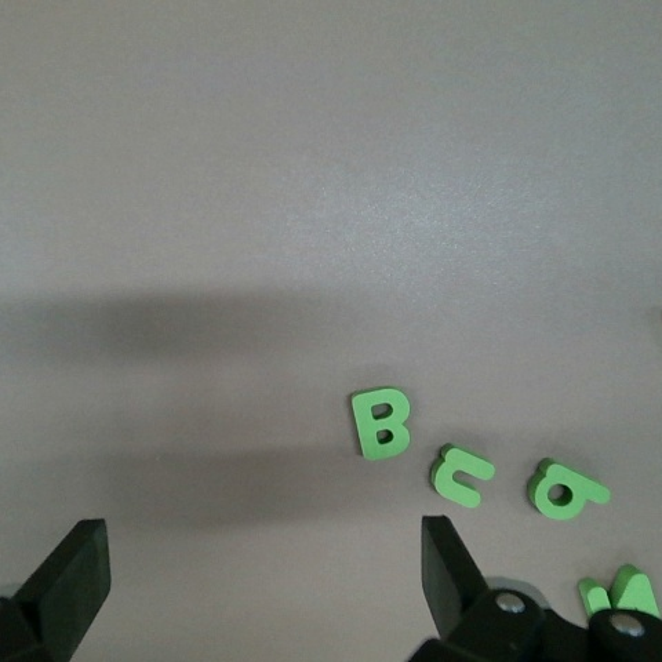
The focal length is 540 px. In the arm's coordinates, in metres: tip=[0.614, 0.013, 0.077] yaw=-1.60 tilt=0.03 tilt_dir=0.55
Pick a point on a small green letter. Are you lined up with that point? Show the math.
Small green letter: at (382, 410)
Where the gripper would land: (278, 447)
Gap right in the image ≈ 0.049 m
Gap up in the image ≈ 0.017 m
Image right, in the arm's axes = (cos(yaw), sin(yaw)) = (cos(-1.60), sin(-1.60)) = (-0.029, -1.000)
Image up, in the arm's axes = (-sin(yaw), cos(yaw)) = (1.000, -0.029)
Move = gap right · image right + gap up · image up = 0.049 · (-0.029, -1.000) + 0.017 · (1.000, -0.029) = (0.016, -0.049) m
Target = tip + move = (0.614, 0.013) + (0.016, -0.049) = (0.630, -0.036) m
Distance to move = √(0.016² + (-0.049)²) = 0.052 m
Lined up (within 0.02 m)? 0.052 ≥ 0.02, so no
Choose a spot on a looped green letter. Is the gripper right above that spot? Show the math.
Looped green letter: at (578, 488)
Where the gripper would land: (278, 447)
Gap right in the image ≈ 0.137 m
Gap up in the image ≈ -0.019 m
Image right, in the arm's axes = (cos(yaw), sin(yaw)) = (cos(-1.60), sin(-1.60)) = (-0.029, -1.000)
Image up, in the arm's axes = (-sin(yaw), cos(yaw)) = (1.000, -0.029)
Move = gap right · image right + gap up · image up = 0.137 · (-0.029, -1.000) + (-0.019) · (1.000, -0.029) = (-0.023, -0.136) m
Target = tip + move = (0.614, 0.013) + (-0.023, -0.136) = (0.591, -0.123) m
Distance to move = √((-0.023)² + (-0.136)²) = 0.138 m
Lined up (within 0.02 m)? 0.138 ≥ 0.02, so no
